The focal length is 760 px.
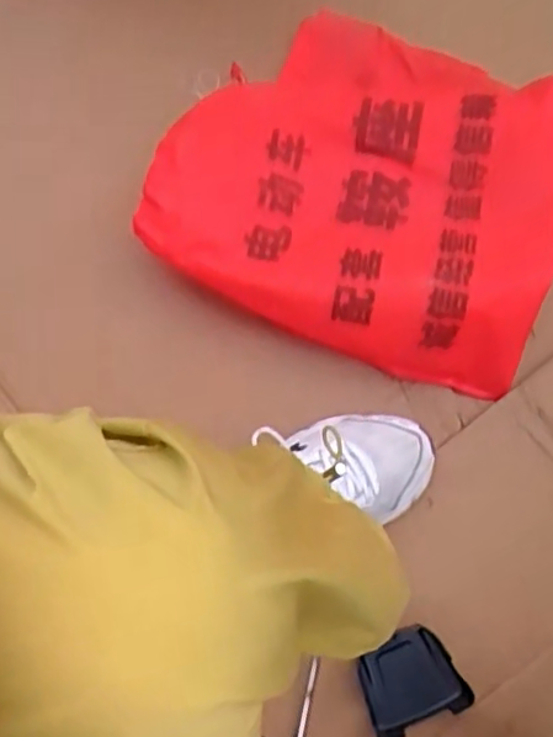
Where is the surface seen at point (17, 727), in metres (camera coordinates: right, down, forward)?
(-0.075, 0.104, 0.214)

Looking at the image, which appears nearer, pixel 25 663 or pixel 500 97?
pixel 25 663

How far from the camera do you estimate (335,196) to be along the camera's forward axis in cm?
72.4

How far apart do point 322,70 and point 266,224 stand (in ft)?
0.68

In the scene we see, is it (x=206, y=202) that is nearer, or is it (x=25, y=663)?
(x=25, y=663)

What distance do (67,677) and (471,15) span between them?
960 millimetres

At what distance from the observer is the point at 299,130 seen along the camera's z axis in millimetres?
737

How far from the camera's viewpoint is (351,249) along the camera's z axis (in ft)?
2.31

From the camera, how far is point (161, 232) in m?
0.69

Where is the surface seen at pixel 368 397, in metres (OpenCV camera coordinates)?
(0.091, 0.029, 0.746)

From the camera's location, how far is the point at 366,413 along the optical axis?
2.445ft

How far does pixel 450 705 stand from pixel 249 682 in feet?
1.65

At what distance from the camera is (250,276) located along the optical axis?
700 millimetres

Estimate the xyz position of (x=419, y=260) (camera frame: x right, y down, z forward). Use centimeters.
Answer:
(13.0, -9.7, 69.5)

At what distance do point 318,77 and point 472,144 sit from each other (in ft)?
0.61

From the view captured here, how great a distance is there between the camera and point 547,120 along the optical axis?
0.73 m

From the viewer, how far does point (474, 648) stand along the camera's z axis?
0.68 m

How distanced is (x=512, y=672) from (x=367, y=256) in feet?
1.31

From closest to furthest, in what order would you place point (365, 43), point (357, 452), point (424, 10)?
point (357, 452)
point (365, 43)
point (424, 10)

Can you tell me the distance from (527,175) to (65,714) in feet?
2.11

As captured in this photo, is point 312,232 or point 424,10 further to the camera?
point 424,10

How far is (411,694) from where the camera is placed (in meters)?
0.67

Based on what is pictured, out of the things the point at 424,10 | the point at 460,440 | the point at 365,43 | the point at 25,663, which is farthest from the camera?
the point at 424,10
